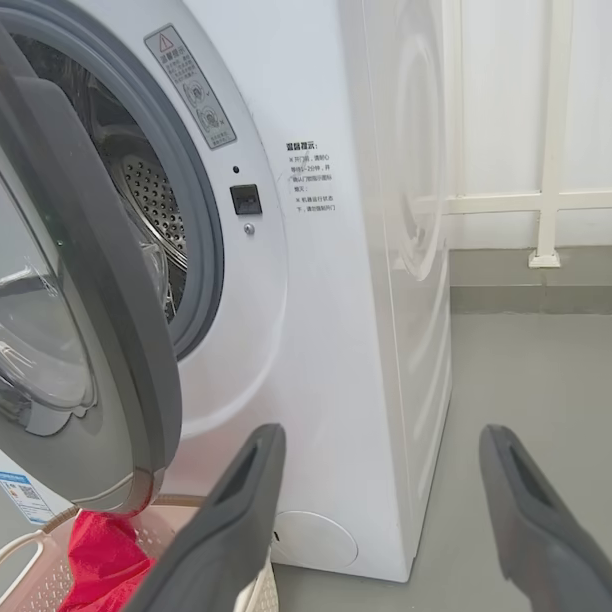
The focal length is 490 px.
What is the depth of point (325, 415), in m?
0.425
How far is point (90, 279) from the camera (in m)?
0.226
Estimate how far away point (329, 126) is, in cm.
30.1
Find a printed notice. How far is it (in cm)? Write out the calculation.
Position in the image: (311, 183)
Edges: (307, 141), (313, 212)
Size in the image = sqrt((313 - 307)^2 + (212 - 141)^2) = 71 px
Actual size: about 4.4 cm
Distance = focal length * actual size / size in the image = 490 * 4.4 / 71 = 30.4 cm
